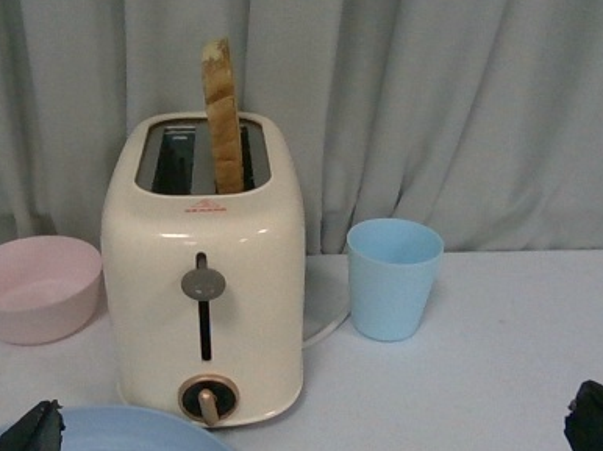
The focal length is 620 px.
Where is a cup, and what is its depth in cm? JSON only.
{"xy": [394, 278], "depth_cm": 47.8}
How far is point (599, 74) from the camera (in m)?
0.52
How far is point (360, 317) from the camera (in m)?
0.52
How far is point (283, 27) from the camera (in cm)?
48.2
